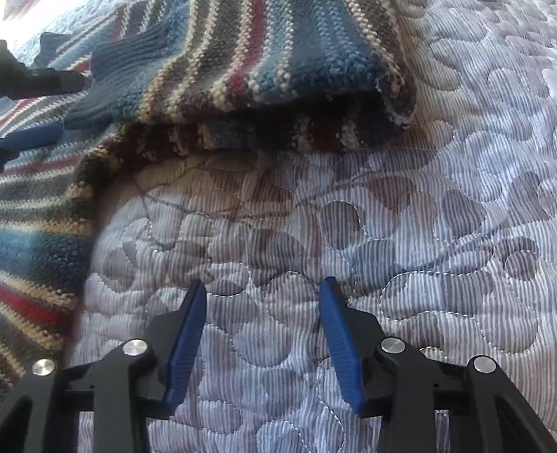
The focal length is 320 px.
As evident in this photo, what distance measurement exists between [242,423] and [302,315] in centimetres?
5.3

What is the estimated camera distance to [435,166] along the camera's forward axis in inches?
4.87

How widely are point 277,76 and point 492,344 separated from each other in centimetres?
13.4

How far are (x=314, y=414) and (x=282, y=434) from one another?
0.016m

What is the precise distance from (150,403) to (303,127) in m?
0.123

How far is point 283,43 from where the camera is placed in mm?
141

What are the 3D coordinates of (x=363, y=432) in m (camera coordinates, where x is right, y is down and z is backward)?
(0.032, 0.076, -0.096)

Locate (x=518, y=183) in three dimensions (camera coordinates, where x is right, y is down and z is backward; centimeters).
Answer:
(10.2, -1.6, -10.7)

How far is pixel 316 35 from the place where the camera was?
0.440ft

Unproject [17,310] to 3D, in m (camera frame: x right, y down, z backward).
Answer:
(-0.159, 0.056, -0.144)

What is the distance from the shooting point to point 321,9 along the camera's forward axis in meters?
0.144

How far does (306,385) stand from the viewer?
0.372ft

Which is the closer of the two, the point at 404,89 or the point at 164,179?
the point at 404,89

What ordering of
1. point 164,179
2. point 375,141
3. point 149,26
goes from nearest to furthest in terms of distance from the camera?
point 375,141 < point 164,179 < point 149,26

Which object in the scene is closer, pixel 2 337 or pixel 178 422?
pixel 178 422

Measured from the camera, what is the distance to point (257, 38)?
154mm

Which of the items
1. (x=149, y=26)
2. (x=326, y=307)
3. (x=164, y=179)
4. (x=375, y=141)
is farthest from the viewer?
(x=149, y=26)

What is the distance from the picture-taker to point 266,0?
0.546 ft

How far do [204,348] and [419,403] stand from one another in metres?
0.095

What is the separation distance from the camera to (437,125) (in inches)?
5.07

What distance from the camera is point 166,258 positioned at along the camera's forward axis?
14.3cm

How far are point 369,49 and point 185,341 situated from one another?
0.423 ft

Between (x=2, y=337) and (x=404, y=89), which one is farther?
(x=2, y=337)
